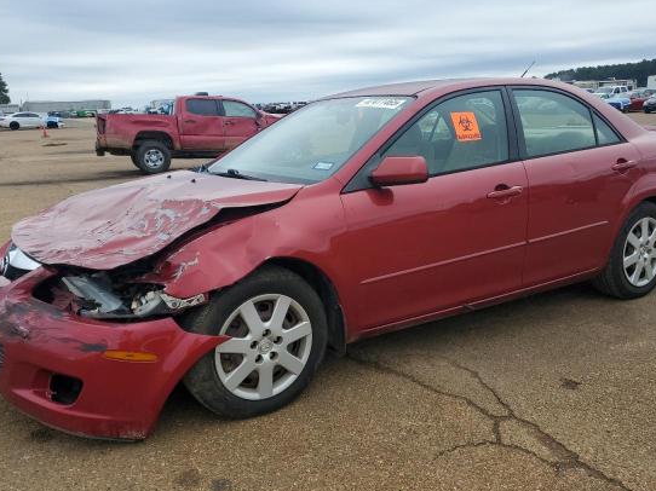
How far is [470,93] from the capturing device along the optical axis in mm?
3897

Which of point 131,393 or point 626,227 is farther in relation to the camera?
point 626,227

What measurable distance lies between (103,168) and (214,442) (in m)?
14.2

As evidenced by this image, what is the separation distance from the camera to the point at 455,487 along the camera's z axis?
251 centimetres

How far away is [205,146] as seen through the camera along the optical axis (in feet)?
46.6

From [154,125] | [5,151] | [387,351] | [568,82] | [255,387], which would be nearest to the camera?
[255,387]

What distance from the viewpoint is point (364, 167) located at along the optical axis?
11.1 feet

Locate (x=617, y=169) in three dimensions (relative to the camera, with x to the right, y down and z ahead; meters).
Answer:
(1.94, -0.51, 4.26)

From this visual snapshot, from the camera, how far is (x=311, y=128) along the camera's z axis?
13.4 feet

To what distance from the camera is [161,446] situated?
2867 mm

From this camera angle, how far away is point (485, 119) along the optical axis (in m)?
3.89

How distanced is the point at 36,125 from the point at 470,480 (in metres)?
59.7

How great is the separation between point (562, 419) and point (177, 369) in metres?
1.76

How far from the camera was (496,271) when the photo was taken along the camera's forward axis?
3.79 meters

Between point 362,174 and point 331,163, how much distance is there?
225 mm

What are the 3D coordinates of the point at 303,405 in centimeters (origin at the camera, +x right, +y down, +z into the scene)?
(-12, 79, 321)

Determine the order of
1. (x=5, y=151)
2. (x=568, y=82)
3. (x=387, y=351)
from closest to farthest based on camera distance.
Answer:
(x=387, y=351) → (x=568, y=82) → (x=5, y=151)

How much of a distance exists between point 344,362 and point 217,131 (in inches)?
445

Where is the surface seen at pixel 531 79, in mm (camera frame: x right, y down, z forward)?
(1377, -1123, 4295)

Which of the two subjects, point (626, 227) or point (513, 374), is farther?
point (626, 227)

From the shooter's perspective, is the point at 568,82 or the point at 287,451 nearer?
the point at 287,451

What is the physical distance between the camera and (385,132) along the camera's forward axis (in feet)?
11.5

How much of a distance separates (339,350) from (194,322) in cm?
90
